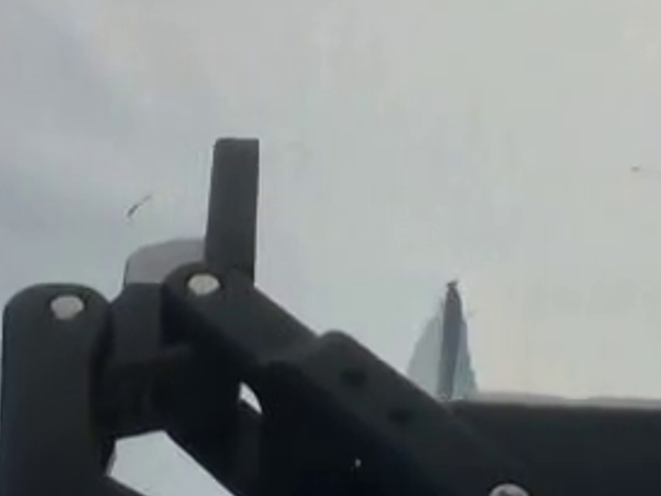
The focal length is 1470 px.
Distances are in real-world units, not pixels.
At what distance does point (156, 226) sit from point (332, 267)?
86 millimetres

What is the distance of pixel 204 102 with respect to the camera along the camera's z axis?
63.2 centimetres

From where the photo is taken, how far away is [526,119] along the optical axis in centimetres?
64.9

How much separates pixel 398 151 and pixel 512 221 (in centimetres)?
6.9

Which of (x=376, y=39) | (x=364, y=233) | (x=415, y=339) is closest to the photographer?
(x=376, y=39)

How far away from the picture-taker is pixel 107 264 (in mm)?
685

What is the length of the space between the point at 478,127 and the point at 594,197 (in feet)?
0.230

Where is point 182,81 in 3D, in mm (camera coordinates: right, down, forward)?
(-62, -69, 624)

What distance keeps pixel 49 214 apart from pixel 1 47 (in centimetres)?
8.7

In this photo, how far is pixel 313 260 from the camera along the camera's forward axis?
692mm

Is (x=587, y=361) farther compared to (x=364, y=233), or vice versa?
(x=587, y=361)

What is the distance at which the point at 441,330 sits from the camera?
2.379 feet

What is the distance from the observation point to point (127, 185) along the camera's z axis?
0.657m

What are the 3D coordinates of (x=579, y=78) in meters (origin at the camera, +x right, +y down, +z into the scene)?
(0.106, -0.072, 0.638)

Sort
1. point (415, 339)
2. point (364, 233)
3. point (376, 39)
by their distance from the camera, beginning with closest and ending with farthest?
point (376, 39), point (364, 233), point (415, 339)

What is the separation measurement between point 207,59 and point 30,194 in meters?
0.106

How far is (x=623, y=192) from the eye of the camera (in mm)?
680

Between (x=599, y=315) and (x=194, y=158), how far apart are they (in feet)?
0.724

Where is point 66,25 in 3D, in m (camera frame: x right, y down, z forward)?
(-0.106, -0.089, 0.603)

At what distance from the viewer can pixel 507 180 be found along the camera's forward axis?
670mm

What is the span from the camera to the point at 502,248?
27.41 inches
